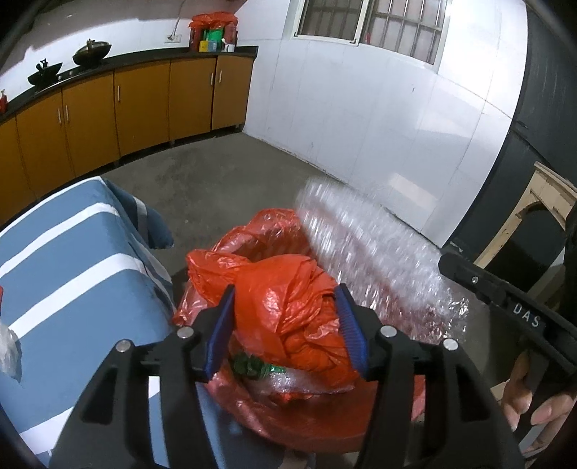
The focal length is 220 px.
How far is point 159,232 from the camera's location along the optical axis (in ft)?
1.777

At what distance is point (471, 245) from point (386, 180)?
26.97 inches

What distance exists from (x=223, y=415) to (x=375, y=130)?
140.6 centimetres

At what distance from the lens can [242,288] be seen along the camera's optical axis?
106mm

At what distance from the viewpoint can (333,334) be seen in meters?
0.099

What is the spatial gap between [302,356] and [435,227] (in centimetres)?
137.8

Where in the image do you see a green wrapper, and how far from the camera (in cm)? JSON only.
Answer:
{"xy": [252, 368], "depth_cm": 27.7}

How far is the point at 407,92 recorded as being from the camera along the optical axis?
901 mm

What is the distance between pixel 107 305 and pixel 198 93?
171.1cm

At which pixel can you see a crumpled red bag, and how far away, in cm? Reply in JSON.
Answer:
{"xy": [289, 307], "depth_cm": 9.9}

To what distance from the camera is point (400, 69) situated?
853 mm

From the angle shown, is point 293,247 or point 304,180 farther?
point 304,180

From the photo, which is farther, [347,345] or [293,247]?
[293,247]

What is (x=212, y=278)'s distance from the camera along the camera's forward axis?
0.373 ft

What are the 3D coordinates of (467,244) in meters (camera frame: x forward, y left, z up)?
(1.018, -1.098, -0.055)

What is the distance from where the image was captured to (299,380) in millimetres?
290

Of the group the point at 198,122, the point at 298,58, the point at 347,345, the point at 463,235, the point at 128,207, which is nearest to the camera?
the point at 347,345

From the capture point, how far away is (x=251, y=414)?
116 mm

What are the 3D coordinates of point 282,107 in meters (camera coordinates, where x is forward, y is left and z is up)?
(1.514, 0.036, 0.994)

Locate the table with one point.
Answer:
(72,253)
